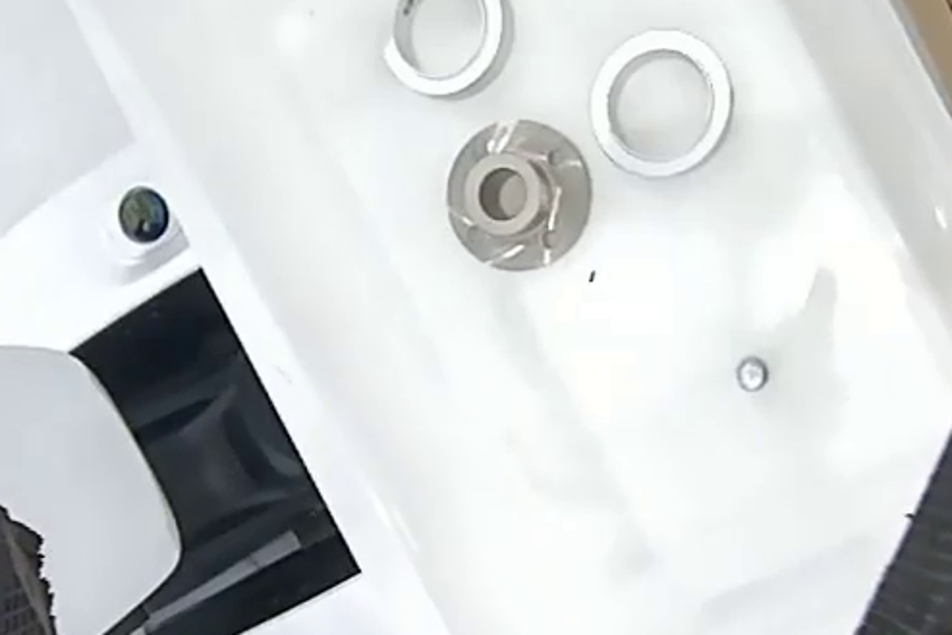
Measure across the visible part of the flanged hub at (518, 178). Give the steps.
Actual span: about 5.6 cm
Edge pixels: (518, 120), (518, 271)
Apparent span = 271 - 120 = 151 px
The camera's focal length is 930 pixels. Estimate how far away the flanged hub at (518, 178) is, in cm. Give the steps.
Distance = focal length * actual span / apparent span = 930 * 5.6 / 151 = 34.5 cm
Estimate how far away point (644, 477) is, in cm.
37.0
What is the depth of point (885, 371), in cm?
33.0
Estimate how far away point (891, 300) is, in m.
0.323
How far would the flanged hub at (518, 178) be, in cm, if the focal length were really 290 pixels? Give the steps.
Distance = focal length * actual span / apparent span = 290 * 5.6 / 151 = 10.8 cm
